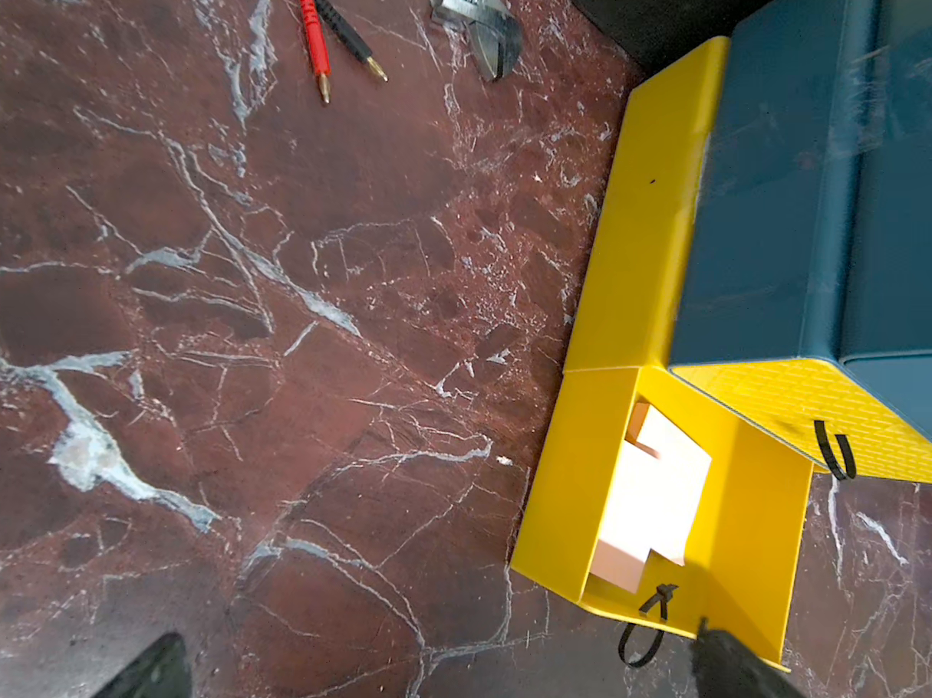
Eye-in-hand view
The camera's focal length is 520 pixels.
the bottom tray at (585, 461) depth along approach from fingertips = 16.2 centimetres
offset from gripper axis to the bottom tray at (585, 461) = 7.7 centimetres right; 8.2 centimetres down
